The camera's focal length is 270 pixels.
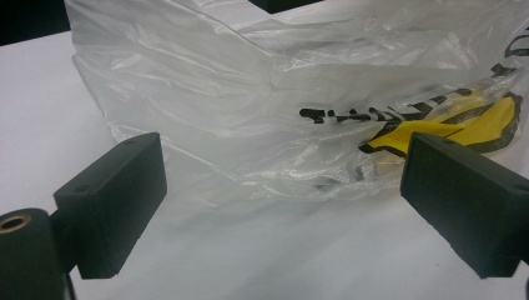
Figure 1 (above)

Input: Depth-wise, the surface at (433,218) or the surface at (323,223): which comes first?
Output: The surface at (433,218)
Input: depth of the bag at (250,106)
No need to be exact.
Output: 148 mm
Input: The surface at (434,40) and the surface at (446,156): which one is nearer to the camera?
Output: The surface at (446,156)
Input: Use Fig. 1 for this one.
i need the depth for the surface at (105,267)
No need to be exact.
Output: 66 mm
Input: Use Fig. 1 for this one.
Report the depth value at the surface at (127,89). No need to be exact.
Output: 163 mm
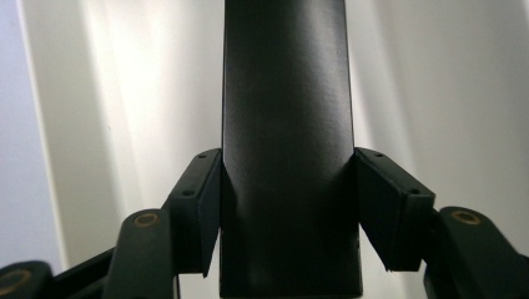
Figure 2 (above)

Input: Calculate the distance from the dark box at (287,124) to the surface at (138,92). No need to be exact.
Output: 106 mm
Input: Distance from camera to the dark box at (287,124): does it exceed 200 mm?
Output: No
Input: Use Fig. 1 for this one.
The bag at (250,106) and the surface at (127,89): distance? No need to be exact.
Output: 77 mm
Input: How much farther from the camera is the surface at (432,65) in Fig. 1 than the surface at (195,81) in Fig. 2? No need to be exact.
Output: 52 mm
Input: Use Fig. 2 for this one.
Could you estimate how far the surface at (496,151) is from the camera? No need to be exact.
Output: 131 mm
